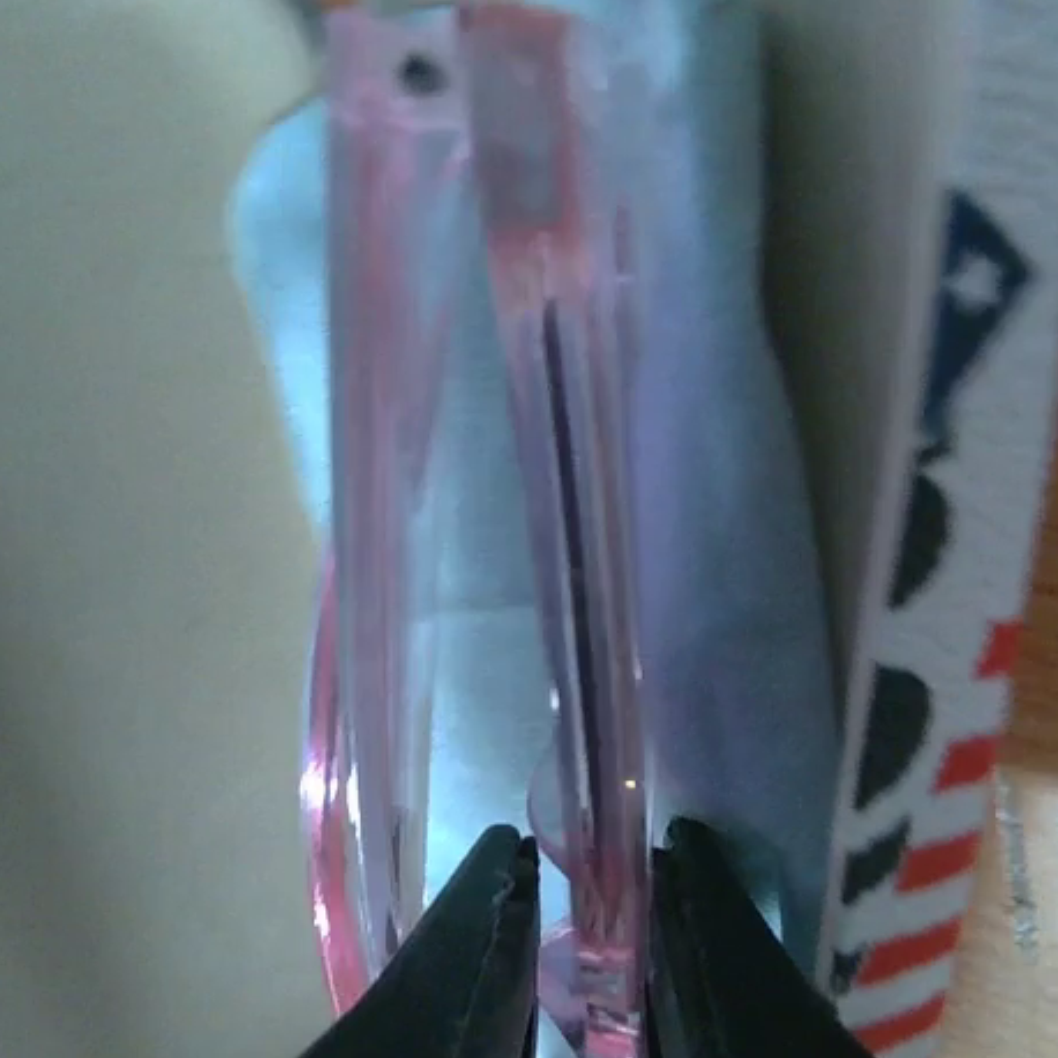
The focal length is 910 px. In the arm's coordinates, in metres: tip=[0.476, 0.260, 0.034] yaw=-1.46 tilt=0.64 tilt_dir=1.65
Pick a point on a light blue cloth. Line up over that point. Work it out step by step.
Light blue cloth: pixel (742, 712)
Where the gripper would land: (614, 831)
Error right in the picture ≈ 0.010 m
Error up in the picture ≈ 0.016 m
Picture right, in the arm's axes = (cos(yaw), sin(yaw)) = (cos(-1.46), sin(-1.46)) = (0.111, -0.994)
Picture up, in the arm's axes = (-sin(yaw), cos(yaw)) = (0.994, 0.111)
Move = error right · picture right + error up · picture up = 0.010 · (0.111, -0.994) + 0.016 · (0.994, 0.111) = (0.017, -0.008) m
Goal = tip + move = (0.476, 0.260) + (0.017, -0.008) = (0.493, 0.252) m
Distance to move = √(0.017² + (-0.008)²) = 0.019 m
Lined up to begin with (within 0.02 m)? 0.019 < 0.02, so yes
